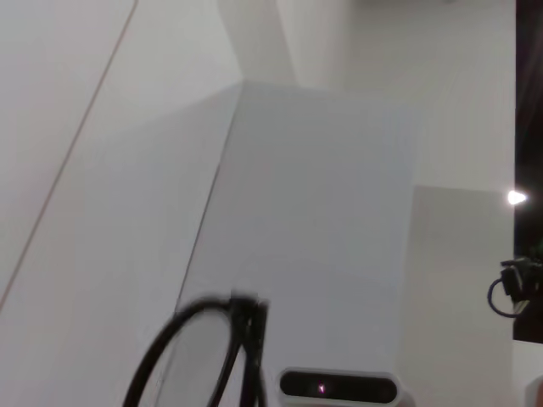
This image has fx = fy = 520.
1. What is the depth value of the spot at (191,180)?
~37.1 inches
2. What is the depth value of the spot at (430,92)?
~92.9 inches
3. What is the depth value of the spot at (320,174)?
~40.2 inches
4. What is the depth value of the spot at (272,135)?
~42.3 inches
